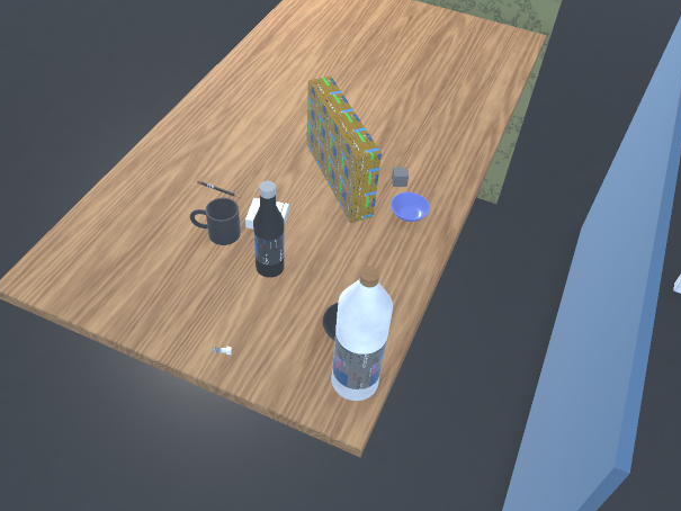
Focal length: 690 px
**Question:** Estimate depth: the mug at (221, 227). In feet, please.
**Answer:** ~4.7 ft

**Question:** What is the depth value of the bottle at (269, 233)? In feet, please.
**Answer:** ~4.3 ft

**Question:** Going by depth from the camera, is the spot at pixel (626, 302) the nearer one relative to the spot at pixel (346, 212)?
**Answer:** yes

